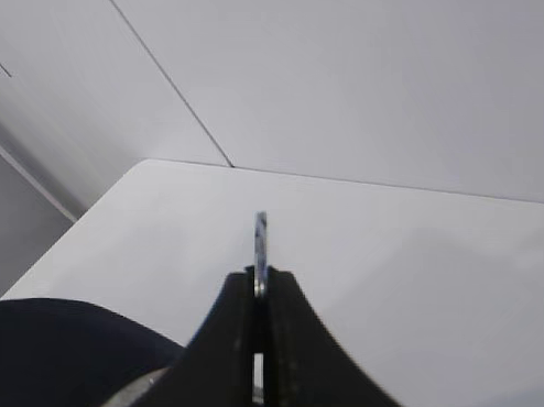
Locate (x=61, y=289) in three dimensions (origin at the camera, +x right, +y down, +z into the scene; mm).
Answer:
(-235, 96, 605)

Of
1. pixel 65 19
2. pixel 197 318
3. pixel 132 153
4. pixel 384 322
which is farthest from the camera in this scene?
pixel 132 153

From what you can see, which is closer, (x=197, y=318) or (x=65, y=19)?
(x=197, y=318)

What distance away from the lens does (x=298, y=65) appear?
15.59 inches

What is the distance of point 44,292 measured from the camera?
0.623 m

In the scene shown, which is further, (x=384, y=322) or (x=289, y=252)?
(x=289, y=252)

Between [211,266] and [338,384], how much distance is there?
423 millimetres

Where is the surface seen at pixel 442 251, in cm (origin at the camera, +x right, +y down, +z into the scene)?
(11.6, 3.3, 37.3)

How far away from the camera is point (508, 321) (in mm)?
312

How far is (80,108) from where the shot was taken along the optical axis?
741 millimetres

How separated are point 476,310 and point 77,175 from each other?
860 millimetres

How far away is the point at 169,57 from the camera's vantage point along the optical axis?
500mm

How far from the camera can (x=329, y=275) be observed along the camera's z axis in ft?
1.343

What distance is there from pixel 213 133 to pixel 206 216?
8.8 centimetres

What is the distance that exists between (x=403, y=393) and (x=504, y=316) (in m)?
0.073

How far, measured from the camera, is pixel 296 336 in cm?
8.8

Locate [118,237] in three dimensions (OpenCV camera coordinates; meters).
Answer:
(-0.179, 0.039, 0.629)

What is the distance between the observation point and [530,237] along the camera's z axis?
34.6 cm

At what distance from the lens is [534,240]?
13.48 inches

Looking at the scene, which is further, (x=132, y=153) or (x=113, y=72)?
(x=132, y=153)

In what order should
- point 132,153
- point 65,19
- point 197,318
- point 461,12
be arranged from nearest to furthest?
1. point 461,12
2. point 197,318
3. point 65,19
4. point 132,153

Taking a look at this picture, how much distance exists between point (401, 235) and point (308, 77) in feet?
0.447

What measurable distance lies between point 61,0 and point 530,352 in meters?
0.510
